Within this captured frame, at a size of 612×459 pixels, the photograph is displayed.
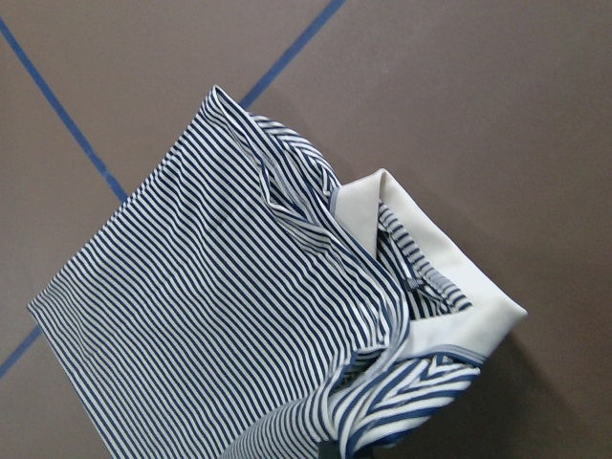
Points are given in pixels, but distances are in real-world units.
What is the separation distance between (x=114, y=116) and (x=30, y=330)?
0.233 metres

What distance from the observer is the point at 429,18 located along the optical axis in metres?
0.337

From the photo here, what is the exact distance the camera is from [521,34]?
31.4 centimetres

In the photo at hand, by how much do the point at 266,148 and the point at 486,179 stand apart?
0.167 metres

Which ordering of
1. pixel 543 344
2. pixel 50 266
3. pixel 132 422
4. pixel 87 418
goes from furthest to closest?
pixel 50 266
pixel 87 418
pixel 132 422
pixel 543 344

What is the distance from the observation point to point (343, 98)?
1.163 feet

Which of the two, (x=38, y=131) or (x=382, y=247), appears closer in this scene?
(x=382, y=247)

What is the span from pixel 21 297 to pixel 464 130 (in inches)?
17.78

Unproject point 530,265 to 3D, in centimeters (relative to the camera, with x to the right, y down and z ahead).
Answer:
(15.2, 2.5, 30.2)

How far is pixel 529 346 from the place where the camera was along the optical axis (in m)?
0.298

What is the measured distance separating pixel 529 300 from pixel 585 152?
4.19 inches

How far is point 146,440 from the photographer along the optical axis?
383mm

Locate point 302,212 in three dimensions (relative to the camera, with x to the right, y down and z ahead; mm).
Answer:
(-3, -12, 334)

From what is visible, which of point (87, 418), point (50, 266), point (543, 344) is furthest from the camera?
point (50, 266)

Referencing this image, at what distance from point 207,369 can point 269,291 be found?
0.087 meters

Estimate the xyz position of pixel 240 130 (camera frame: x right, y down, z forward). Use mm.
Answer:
(-55, -80, 362)

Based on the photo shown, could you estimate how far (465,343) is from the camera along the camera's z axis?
0.827 feet

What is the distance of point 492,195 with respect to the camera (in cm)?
31.3

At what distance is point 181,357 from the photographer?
37.3cm

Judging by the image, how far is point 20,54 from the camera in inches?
19.12

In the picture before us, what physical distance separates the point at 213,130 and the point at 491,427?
12.15 inches

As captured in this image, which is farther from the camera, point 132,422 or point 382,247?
point 132,422

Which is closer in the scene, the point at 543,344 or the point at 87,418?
the point at 543,344
